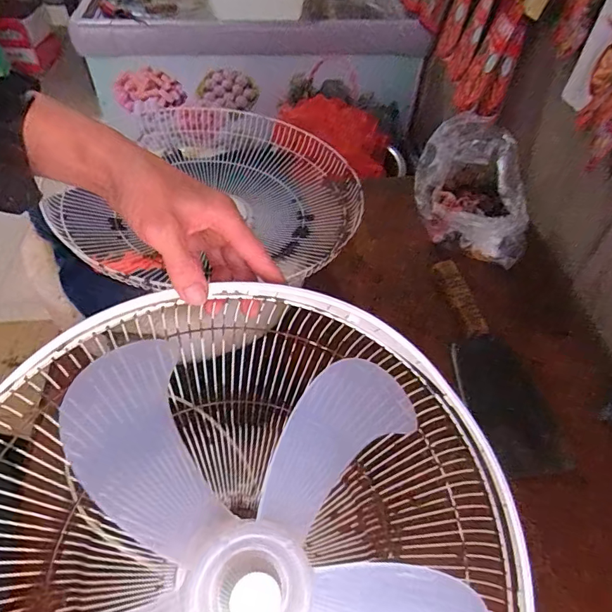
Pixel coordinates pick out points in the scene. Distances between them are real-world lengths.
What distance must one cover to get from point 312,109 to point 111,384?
102.8cm

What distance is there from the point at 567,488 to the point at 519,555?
0.751 feet

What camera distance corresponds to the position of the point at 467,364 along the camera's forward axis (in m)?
0.66

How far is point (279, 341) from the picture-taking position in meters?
0.43

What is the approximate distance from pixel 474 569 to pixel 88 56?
57.09 inches

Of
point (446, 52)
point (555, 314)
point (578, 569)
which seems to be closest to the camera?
point (578, 569)

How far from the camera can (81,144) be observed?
1.113 ft

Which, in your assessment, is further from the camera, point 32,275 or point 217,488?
point 32,275

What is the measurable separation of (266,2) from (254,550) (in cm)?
134.9

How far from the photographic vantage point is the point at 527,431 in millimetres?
601

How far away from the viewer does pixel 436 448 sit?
441 millimetres

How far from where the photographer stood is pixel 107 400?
0.38 metres

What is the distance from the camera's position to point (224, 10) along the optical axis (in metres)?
1.28

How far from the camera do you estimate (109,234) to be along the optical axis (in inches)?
24.99

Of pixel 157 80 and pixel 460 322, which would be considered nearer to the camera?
pixel 460 322

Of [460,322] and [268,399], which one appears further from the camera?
[460,322]

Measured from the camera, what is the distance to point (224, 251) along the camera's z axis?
15.81 inches

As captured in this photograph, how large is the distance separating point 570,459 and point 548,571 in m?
0.14

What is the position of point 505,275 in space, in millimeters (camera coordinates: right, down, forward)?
(333, -50, 776)

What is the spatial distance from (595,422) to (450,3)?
38.85 inches

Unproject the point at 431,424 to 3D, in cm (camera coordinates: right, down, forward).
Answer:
(11.8, 11.2, 43.9)

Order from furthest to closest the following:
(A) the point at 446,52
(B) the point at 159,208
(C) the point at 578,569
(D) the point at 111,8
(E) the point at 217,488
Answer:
1. (D) the point at 111,8
2. (A) the point at 446,52
3. (C) the point at 578,569
4. (E) the point at 217,488
5. (B) the point at 159,208

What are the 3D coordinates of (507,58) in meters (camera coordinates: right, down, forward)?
(0.380, -0.467, 0.876)
